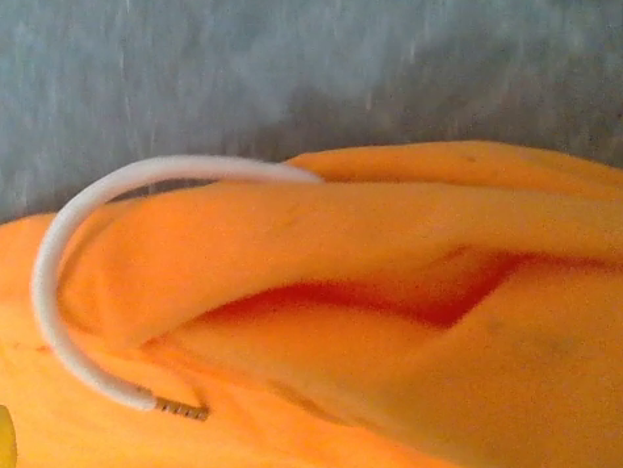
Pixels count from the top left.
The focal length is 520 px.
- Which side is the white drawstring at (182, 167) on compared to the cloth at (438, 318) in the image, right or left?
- Left.
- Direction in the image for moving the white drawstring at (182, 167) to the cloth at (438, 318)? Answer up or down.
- Down.
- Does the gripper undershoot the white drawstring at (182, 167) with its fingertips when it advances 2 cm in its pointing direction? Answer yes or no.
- Yes.
